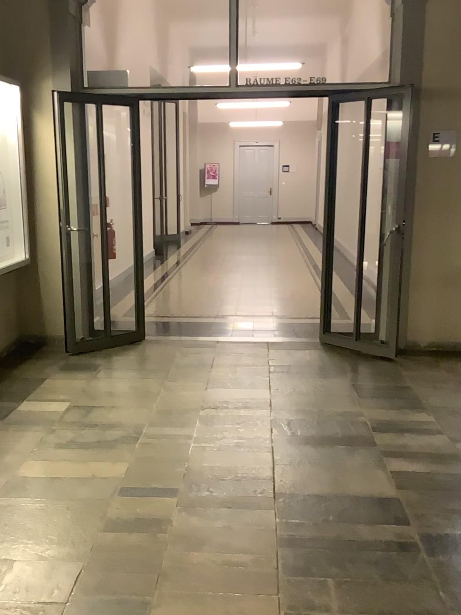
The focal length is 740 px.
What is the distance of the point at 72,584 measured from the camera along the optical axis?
107 inches

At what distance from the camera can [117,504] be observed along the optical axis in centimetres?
341

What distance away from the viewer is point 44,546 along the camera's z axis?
3.00m

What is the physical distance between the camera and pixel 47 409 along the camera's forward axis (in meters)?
4.73

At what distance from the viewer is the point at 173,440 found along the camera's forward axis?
166 inches

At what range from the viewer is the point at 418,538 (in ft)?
10.2

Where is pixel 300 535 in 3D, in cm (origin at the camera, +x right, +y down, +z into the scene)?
(29, 96, 313)

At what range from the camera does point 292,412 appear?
4.69 m

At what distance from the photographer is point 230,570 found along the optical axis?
2.85 metres

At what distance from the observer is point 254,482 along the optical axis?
367cm
